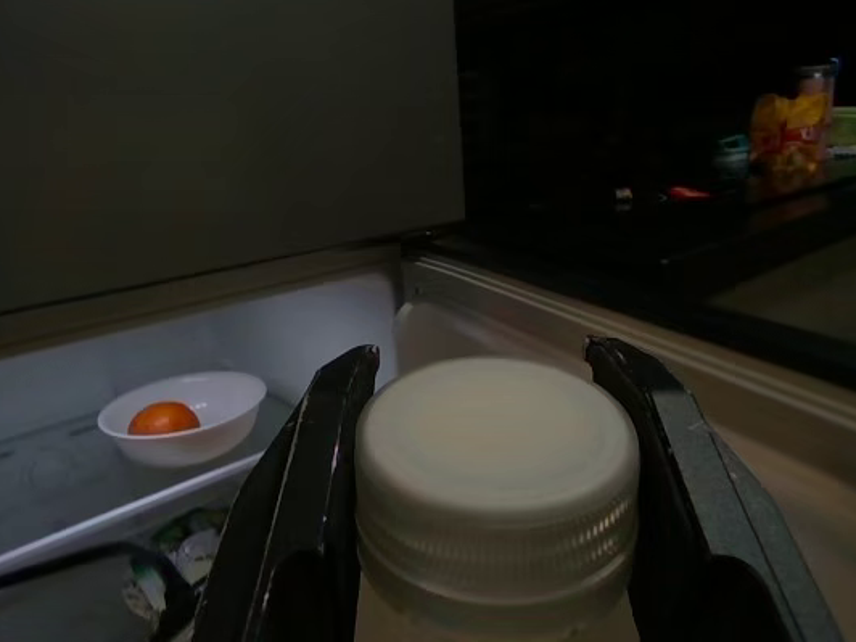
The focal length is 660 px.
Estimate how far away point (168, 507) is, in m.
0.618
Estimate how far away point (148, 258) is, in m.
0.404
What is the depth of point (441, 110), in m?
0.555
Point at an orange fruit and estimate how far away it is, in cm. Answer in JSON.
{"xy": [160, 417], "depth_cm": 62.0}
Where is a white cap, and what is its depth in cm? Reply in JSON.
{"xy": [496, 464], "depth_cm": 7.3}
